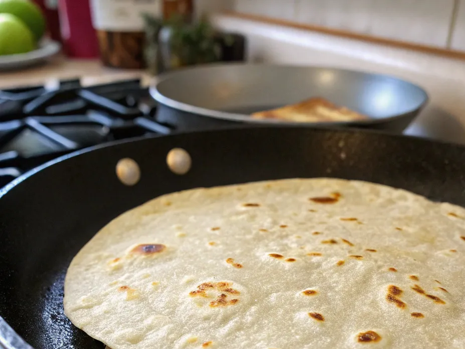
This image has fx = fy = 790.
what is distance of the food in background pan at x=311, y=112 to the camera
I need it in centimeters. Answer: about 68.4 centimetres
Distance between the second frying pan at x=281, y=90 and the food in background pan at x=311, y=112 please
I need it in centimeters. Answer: about 10.6 centimetres
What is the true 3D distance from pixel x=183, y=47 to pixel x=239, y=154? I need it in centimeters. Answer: about 31.7 centimetres
